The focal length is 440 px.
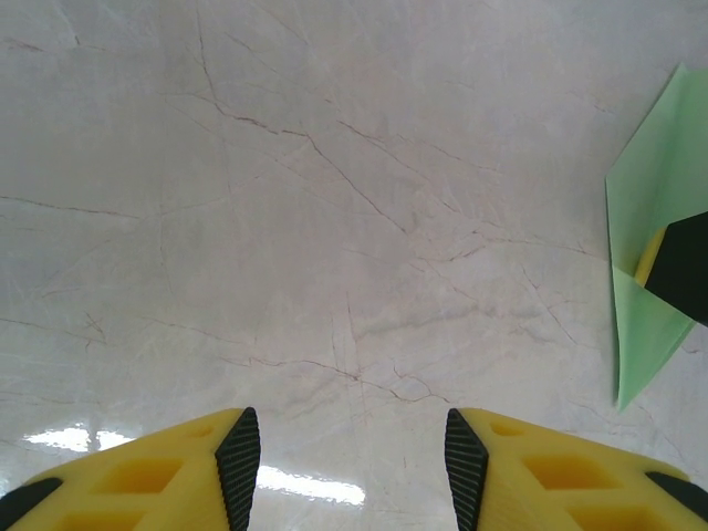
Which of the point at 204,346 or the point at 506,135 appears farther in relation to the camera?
the point at 506,135

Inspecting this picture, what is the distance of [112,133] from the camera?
0.482ft

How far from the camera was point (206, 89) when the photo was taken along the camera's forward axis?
158mm

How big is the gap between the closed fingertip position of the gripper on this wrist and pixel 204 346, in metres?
0.088

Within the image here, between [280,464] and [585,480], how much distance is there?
13.5 centimetres

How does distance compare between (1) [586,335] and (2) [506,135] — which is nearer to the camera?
(2) [506,135]

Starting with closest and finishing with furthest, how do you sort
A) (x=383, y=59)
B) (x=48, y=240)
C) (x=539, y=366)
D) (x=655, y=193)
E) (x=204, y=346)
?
(x=48, y=240), (x=204, y=346), (x=383, y=59), (x=539, y=366), (x=655, y=193)

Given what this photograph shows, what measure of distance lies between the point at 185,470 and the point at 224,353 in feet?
0.336

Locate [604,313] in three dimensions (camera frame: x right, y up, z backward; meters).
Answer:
(0.148, -0.027, -0.249)

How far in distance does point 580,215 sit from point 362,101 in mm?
140

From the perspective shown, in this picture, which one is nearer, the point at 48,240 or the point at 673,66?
the point at 48,240

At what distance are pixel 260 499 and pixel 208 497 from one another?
12.4 centimetres

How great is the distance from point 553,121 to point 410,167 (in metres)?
0.092

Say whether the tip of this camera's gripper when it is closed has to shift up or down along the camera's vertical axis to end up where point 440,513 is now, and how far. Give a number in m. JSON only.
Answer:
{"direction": "down", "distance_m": 0.084}

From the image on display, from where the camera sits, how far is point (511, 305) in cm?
22.1

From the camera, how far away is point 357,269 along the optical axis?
18.6cm

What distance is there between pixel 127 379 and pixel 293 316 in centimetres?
6.4

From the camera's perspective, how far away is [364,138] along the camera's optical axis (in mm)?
184

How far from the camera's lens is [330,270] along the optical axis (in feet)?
0.593

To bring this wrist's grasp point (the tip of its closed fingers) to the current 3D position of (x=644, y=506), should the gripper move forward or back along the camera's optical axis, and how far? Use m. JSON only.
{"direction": "back", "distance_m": 0.037}

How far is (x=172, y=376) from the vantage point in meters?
0.158

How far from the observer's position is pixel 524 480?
0.061 meters

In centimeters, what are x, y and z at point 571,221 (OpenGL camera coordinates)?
(12.2, 2.5, -23.5)

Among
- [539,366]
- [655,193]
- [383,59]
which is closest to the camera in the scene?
[383,59]

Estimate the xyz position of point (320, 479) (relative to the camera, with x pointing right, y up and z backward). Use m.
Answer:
(-0.012, -0.090, -0.183)

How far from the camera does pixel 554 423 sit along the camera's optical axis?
0.775 ft

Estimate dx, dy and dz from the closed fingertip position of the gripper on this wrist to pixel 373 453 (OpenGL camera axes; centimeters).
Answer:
(1.1, -4.7, -9.9)
